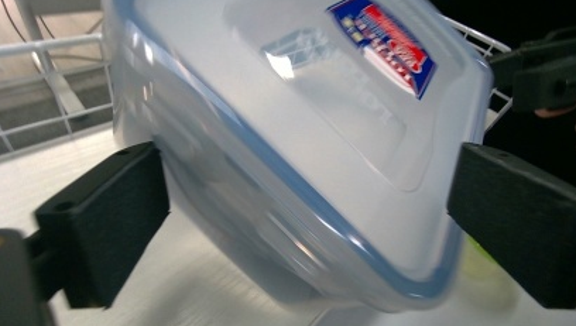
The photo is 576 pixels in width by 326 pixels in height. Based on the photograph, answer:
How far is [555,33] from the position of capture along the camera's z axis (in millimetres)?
228

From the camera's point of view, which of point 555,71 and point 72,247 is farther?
point 555,71

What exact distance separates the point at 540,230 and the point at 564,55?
0.699 ft

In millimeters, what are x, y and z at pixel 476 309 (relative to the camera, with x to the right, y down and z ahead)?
(231, 180, 374)

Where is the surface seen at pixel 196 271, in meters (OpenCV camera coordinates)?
(-0.094, 0.112, 0.314)

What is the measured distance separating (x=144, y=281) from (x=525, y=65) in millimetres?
376

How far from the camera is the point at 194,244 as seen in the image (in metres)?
0.33

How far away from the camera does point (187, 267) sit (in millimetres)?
315

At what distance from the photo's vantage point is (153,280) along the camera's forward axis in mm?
299

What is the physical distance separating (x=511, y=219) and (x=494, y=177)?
1.1cm

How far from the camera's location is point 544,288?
6.5cm

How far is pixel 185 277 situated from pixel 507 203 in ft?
0.98

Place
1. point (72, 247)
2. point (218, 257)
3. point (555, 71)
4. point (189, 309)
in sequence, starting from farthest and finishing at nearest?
point (218, 257) → point (189, 309) → point (555, 71) → point (72, 247)

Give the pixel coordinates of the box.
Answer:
(305, 134)

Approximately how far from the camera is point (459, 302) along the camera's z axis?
0.38 metres

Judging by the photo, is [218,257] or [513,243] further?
[218,257]

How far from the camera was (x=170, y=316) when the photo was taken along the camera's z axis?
0.921 ft

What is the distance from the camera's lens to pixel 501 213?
0.08 m
